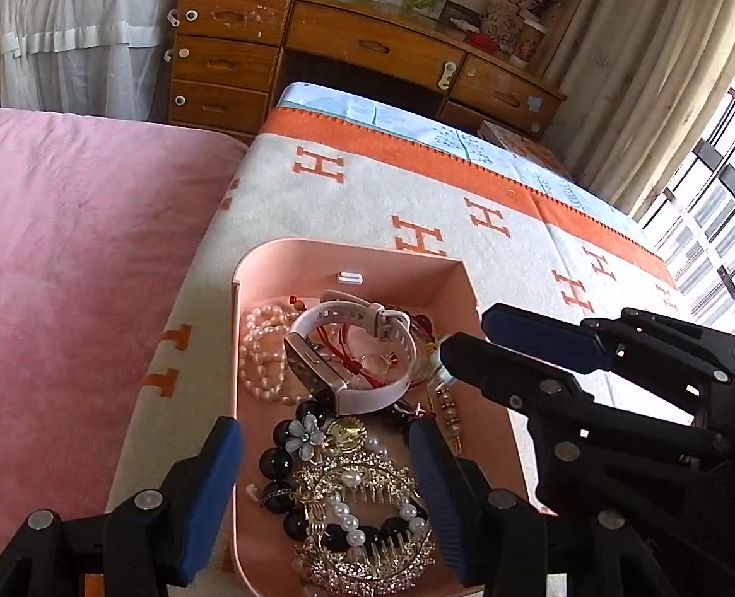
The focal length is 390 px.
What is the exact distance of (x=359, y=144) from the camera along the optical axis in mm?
388

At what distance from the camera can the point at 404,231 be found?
12.37 inches

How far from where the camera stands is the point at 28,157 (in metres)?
0.397

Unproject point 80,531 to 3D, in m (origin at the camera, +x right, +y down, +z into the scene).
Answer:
(-0.063, 0.052, 0.057)

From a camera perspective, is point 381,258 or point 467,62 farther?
point 467,62

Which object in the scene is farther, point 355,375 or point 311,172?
point 311,172

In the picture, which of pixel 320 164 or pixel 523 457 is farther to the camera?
pixel 320 164

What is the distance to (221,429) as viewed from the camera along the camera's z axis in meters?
0.103

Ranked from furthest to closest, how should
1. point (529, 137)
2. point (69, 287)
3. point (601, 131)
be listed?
point (529, 137), point (601, 131), point (69, 287)

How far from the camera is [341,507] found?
0.150 meters

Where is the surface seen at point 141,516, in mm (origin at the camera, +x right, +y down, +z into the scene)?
(-47, 46, 62)

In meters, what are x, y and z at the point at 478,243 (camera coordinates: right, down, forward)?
(0.101, -0.051, 0.340)

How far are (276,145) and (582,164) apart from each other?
95.6cm

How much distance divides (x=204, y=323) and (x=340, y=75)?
107.0 cm

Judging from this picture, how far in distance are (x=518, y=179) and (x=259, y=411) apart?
45.3 centimetres

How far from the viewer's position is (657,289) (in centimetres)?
45.5

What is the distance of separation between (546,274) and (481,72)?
0.891m

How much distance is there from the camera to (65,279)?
1.042ft

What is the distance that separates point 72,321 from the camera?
0.295 m

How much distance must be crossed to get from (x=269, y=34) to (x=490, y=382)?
3.717ft

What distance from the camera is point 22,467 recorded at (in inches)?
7.77

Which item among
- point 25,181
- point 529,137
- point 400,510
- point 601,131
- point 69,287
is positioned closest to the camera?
point 400,510

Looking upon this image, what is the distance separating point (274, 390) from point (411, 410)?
7.2 cm
